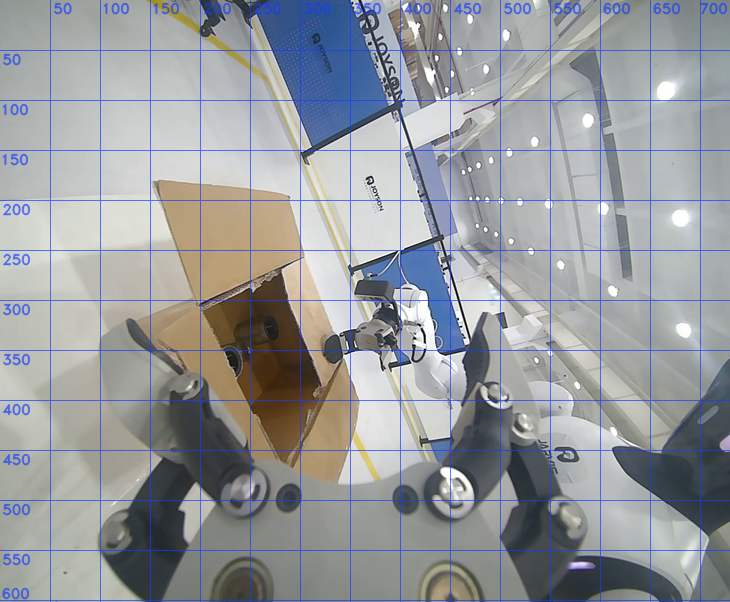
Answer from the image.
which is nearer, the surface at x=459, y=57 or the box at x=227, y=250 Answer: The box at x=227, y=250.
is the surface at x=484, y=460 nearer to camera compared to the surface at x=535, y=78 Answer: Yes.
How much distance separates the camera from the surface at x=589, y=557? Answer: 30.6 centimetres.
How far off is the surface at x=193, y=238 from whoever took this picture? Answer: 27.1 centimetres.
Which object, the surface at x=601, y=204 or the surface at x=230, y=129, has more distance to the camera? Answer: The surface at x=601, y=204.
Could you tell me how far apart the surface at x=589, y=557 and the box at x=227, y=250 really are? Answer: 59.4 centimetres.
